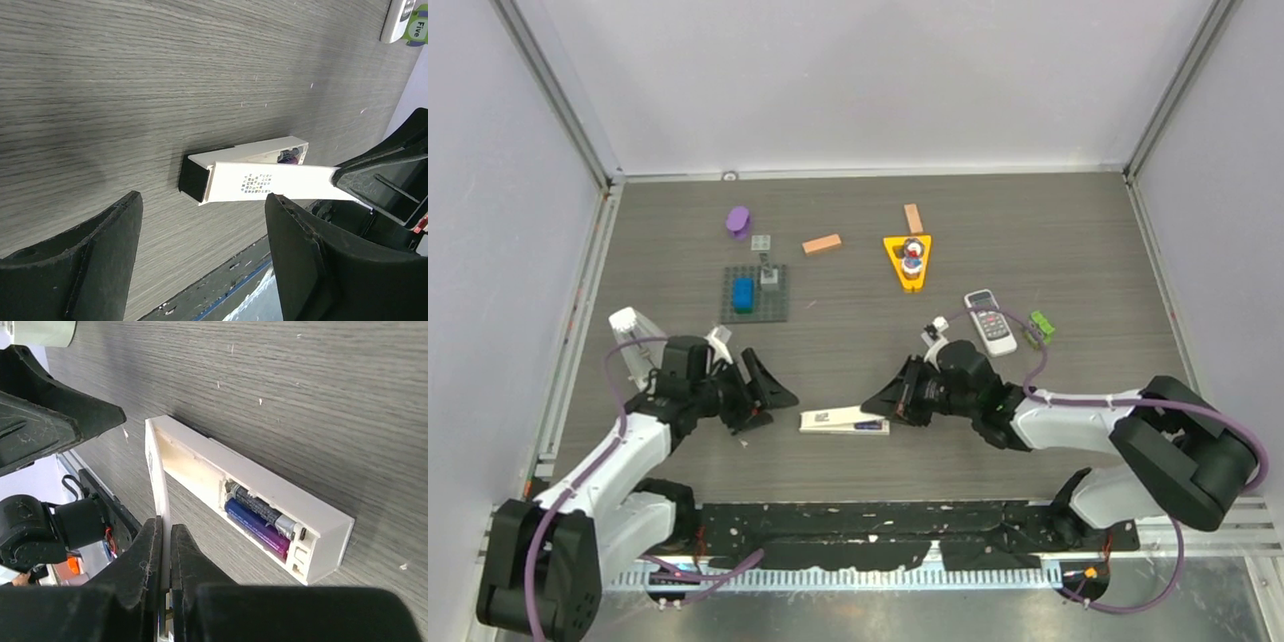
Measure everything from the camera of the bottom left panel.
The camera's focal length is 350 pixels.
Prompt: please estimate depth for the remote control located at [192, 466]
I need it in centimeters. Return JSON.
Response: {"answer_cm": 19.6}

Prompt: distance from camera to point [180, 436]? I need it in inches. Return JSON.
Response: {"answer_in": 8.2}

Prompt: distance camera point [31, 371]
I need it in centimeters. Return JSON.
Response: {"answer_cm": 28.0}

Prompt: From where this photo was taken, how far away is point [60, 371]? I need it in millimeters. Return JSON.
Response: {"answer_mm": 491}

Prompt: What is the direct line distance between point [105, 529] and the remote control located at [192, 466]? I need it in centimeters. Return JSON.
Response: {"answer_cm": 28.7}

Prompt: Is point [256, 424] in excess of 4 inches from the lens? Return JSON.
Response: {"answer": true}

